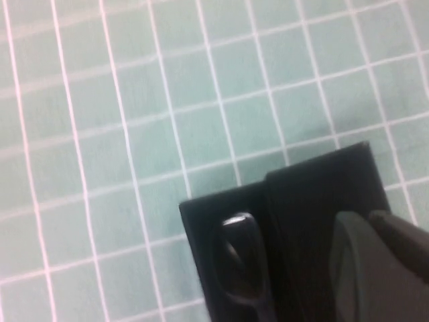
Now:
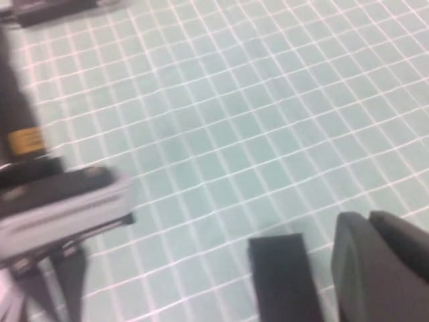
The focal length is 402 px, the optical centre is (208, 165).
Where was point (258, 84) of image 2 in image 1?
out of view
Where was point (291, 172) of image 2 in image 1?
[322, 50]
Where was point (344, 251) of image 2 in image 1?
on the gripper
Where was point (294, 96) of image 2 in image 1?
out of view
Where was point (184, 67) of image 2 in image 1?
out of view
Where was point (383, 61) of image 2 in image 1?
out of view
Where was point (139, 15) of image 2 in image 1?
out of view
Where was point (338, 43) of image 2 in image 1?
out of view
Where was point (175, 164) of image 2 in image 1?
[121, 9]
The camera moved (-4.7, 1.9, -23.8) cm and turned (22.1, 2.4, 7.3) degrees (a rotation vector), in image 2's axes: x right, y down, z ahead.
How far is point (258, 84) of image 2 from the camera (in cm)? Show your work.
Match in image 1: out of view, so can't triangulate
Depth ≈ 68.0 cm
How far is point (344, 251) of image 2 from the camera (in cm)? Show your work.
Match in image 1: it moves with the camera, so can't triangulate
Depth ≈ 10.9 cm
